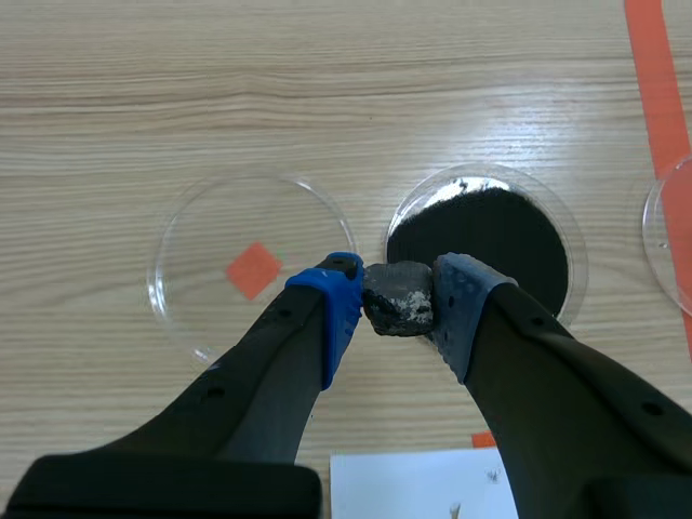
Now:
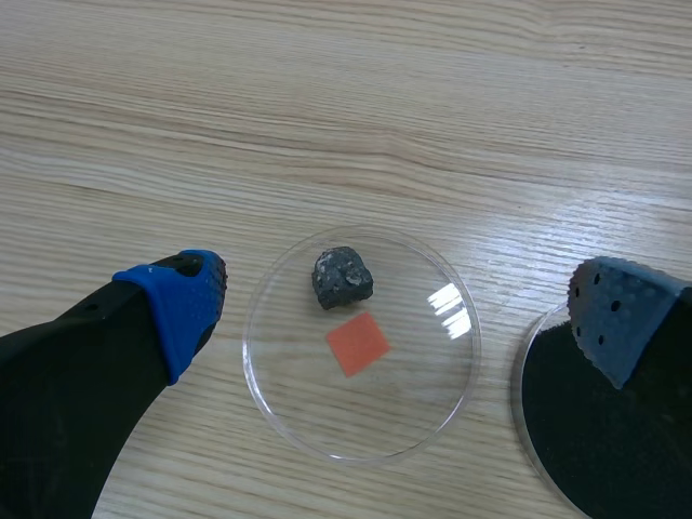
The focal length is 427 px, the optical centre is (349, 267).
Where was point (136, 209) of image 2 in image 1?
[20, 187]
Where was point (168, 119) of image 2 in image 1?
[29, 96]
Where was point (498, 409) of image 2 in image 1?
hidden
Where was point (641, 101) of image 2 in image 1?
[465, 4]
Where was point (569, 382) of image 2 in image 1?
[429, 256]
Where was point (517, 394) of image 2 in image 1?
hidden
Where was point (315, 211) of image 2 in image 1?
[190, 157]
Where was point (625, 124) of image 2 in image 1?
[454, 28]
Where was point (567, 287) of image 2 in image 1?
[420, 179]
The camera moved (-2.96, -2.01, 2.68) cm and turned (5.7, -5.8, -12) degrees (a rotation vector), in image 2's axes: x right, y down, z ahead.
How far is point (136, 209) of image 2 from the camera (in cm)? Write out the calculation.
In image 1: (20, 187)
Lens distortion: small
Without the rotation = (20, 187) rotated by (-5.7, 5.8, 12) degrees = (106, 177)
Disparity in y = 177 − 209 = -32 px
Pixels from centre = 177 − 267 = -90 px
Depth = (focal length × move down − pixels from centre × move ahead) ÷ disparity = (427 × (-2.01) − (-90) × 2.68) ÷ (-32) = (-858.27 − (-241.2)) ÷ (-32) = -617.07 ÷ (-32) = 19.3 cm
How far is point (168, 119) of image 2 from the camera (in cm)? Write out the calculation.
In image 1: (29, 96)
Lens distortion: small
Without the rotation = (29, 96) rotated by (-5.7, 5.8, 12) degrees = (135, 100)
Disparity in x = 135 − 168 = -33 px
Pixels from centre = 135 − 349 = -214 px
Depth = (focal length × move right − pixels from centre × move ahead) ÷ disparity = (427 × (-2.96) − (-214) × 2.68) ÷ (-33) = (-1263.92 − (-573.52)) ÷ (-33) = -690.4 ÷ (-33) = 20.9 cm
